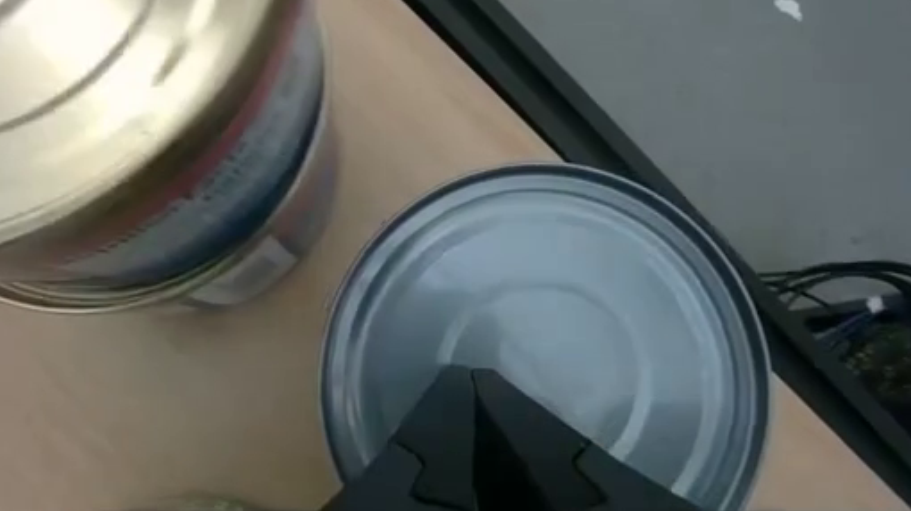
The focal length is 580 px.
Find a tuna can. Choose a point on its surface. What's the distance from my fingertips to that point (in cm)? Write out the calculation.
Where the fingertips would meet: at (471, 390), depth ≈ 10.9 cm
Tuna can: at (543, 277), depth ≈ 10.4 cm
Ahead = object depth - fingertip depth = 10.4 - 10.9 = -0.5 cm
Right of the fingertips ≈ 1.2 cm
Down from the fingertips ≈ -2.1 cm
Straight-line distance = sqrt(ahead^2 + right^2 + down^2) = sqrt((-0.5)^2 + 1.2^2 + (-2.1)^2) = 2.5 cm
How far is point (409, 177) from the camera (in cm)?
14.3
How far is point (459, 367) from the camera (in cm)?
10.4
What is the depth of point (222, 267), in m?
0.110
